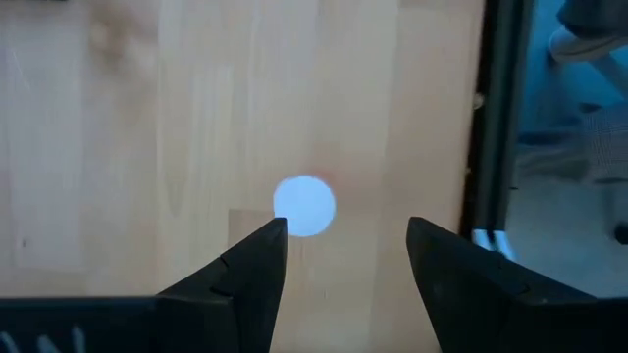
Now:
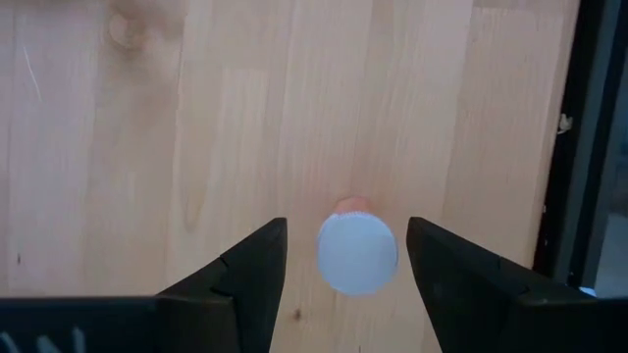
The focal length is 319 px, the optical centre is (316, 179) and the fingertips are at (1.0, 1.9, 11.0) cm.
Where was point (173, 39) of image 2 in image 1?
[148, 42]
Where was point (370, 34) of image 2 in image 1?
[316, 33]
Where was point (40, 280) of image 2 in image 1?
[45, 261]
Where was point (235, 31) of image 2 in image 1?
[203, 33]
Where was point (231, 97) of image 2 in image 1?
[203, 92]
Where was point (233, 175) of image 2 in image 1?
[209, 162]
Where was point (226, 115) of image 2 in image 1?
[199, 108]
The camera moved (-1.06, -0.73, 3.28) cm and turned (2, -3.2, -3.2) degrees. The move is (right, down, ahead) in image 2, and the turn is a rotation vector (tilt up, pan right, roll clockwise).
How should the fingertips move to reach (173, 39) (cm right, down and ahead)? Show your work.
Match in image 1: (148, 42)
Lens distortion: small
Corrected for the turn = (148, 42) rotated by (-2, 3.2, 3.2) degrees = (180, 50)
Disparity in y = 50 - 39 = 11 px
Pixels from centre = 50 - 179 = -129 px
Depth = (focal length * move down - pixels from centre * move ahead) / disparity = (319 * (-0.73) - (-129) * 3.28) / 11 = (-232.87 - (-423.12)) / 11 = 190.25 / 11 = 17.3 cm
Right of the camera: about -7.9 cm
Down from the camera: about -7.7 cm
Offset = (right, down, depth) - fingertips = (-7.9, -7.7, 17.3) - (1.0, 1.9, 11.0) = (-8.9, -9.6, 6.3) cm
Between the fingers? no
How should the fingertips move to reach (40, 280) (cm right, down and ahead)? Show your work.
Match in image 1: (45, 261)
Lens distortion: small
Corrected for the turn = (45, 261) rotated by (-2, 3.2, 3.2) degrees = (68, 255)
Disparity in x = 68 - 40 = 28 px
Pixels from centre = 68 - 316 = -248 px
Depth = (focal length * move right - pixels from centre * move ahead) / disparity = (319 * (-1.06) - (-248) * 3.28) / 28 = (-338.14 - (-813.44)) / 28 = 475.3 / 28 = 17.0 cm
Right of the camera: about -14.9 cm
Down from the camera: about 5.5 cm
Offset = (right, down, depth) - fingertips = (-14.9, 5.5, 17.0) - (1.0, 1.9, 11.0) = (-15.9, 3.6, 6.0) cm
Between the fingers? no
